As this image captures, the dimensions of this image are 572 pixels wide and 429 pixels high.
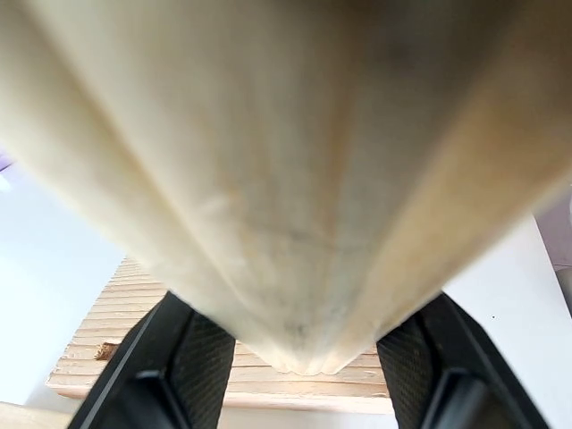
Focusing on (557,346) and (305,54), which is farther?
(557,346)

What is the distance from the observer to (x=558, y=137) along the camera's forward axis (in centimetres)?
6.3

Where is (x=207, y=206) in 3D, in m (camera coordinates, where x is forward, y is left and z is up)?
(0.067, 0.022, 0.006)

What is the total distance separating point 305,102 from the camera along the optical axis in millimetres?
61

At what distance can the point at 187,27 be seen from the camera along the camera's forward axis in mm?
63

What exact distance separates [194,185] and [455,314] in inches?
2.62

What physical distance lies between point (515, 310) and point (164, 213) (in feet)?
0.74

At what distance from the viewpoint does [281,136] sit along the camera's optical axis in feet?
0.20

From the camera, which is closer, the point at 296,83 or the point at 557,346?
the point at 296,83

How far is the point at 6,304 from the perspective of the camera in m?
0.28

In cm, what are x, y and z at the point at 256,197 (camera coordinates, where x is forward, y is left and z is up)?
(6.4, 0.9, 0.8)

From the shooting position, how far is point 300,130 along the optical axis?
0.203 feet

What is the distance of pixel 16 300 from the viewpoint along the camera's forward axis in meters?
0.28

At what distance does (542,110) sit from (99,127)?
11.3cm

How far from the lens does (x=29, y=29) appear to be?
0.07 meters

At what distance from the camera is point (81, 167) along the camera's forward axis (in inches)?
3.10

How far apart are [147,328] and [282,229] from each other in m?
0.04

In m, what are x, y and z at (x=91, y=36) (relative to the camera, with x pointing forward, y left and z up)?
(0.069, 0.052, 0.050)

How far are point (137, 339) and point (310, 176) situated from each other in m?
0.05

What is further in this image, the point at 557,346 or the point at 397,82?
the point at 557,346

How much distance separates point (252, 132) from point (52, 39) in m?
0.06
